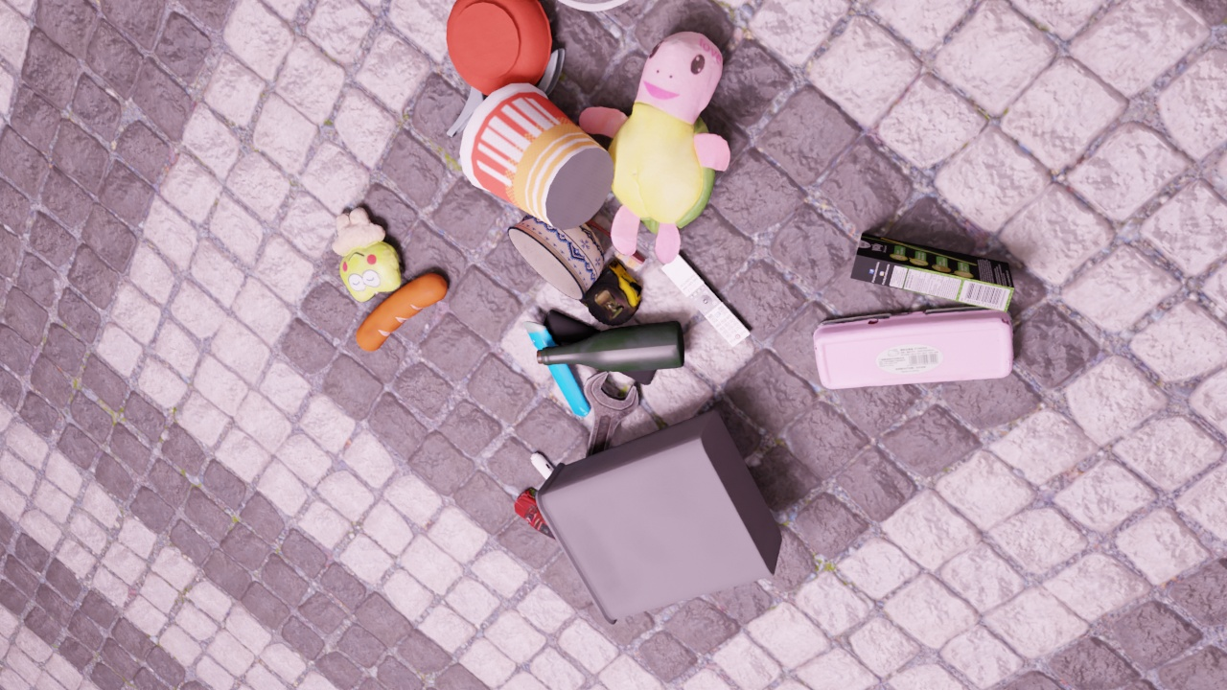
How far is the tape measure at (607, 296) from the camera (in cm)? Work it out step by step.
Edge pixels: (631, 274), (597, 320)
True span across the line of sight ≈ 6.8 cm
Span in the image = √((631 - 597)² + (320 - 274)²) = 57 px
Focal length ≈ 880 px
Distance from the camera = focal length · true span / span in the image = 880 · 6.8 / 57 = 105.0 cm
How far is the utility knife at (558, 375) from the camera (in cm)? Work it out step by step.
Edge pixels: (531, 321), (586, 416)
True span across the line of sight ≈ 13.6 cm
Span in the image = √((586 - 531)² + (416 - 321)²) = 110 px
Distance from the camera = focal length · true span / span in the image = 880 · 13.6 / 110 = 108.8 cm
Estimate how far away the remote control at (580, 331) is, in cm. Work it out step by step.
Edge pixels: (541, 318), (655, 374)
True span across the line of sight ≈ 15.4 cm
Span in the image = √((655 - 541)² + (374 - 318)²) = 127 px
Distance from the camera = focal length · true span / span in the image = 880 · 15.4 / 127 = 106.7 cm
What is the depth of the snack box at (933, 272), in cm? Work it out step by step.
Edge pixels: (855, 256), (1014, 289)
True span across the line of sight ≈ 16.2 cm
Span in the image = √((1014 - 855)² + (289 - 256)²) = 162 px
Distance from the camera = focal length · true span / span in the image = 880 · 16.2 / 162 = 88.0 cm
